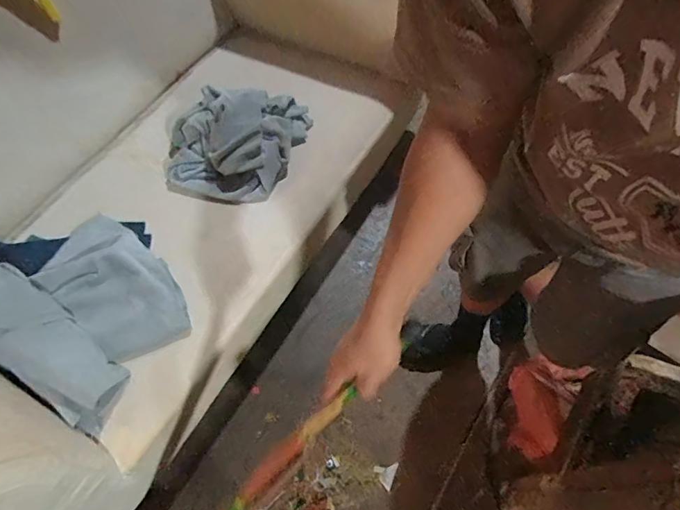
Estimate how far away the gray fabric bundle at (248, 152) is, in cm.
113.6
